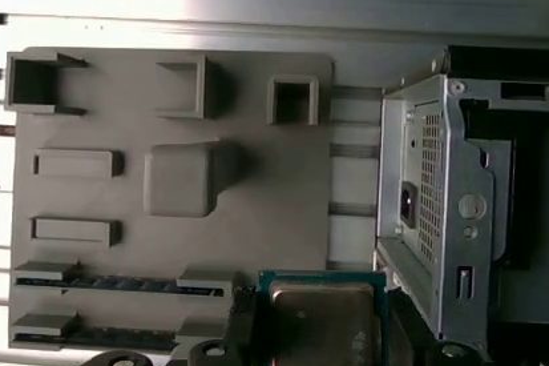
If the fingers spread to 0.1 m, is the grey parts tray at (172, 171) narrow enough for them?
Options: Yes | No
No
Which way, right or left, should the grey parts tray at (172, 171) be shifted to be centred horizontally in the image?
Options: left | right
right
